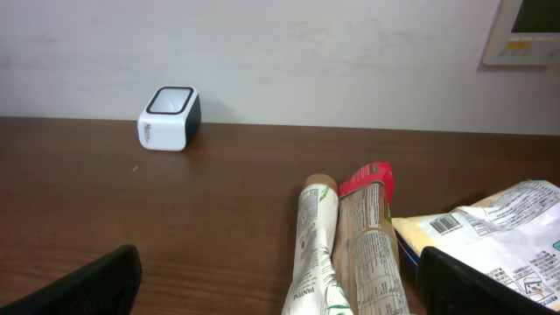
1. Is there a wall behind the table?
Yes, there is a plain wall behind the table.
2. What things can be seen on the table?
A small box-shaped object, two long wrapped items and a printed package
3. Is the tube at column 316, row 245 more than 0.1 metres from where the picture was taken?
Yes.
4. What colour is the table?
The table is brown.
